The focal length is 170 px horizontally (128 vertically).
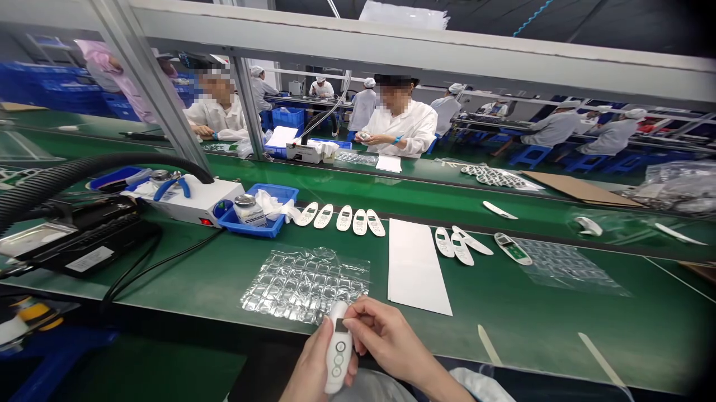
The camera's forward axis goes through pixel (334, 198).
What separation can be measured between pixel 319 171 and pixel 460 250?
2.334ft

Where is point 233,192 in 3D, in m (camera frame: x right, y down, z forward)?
(-0.258, -0.020, 0.448)

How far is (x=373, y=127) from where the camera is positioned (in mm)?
1130

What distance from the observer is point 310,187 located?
1099 millimetres

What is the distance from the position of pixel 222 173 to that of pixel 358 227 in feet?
4.455

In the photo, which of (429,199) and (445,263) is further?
(429,199)

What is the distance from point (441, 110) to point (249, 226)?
3475 mm

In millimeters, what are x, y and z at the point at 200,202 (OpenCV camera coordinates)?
(-303, 11, 396)

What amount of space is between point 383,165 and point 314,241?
67.8 centimetres

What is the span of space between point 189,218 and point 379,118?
45.78 inches

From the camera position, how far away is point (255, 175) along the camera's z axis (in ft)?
4.554

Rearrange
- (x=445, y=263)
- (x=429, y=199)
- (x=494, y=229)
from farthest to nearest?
(x=429, y=199)
(x=494, y=229)
(x=445, y=263)

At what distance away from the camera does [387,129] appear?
1038 mm

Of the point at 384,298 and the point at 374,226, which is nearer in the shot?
the point at 384,298

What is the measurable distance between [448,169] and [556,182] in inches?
22.30

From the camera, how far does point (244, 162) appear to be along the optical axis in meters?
0.866

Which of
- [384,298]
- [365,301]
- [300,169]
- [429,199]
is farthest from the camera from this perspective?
[300,169]

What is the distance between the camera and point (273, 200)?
21.14 inches

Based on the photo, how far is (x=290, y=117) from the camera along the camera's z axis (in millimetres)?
2845

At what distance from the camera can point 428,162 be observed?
1.114 m

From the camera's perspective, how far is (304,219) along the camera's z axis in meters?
0.500

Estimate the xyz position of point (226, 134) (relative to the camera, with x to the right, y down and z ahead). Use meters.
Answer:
(-0.615, -0.483, 0.990)

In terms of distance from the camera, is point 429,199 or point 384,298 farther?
point 429,199
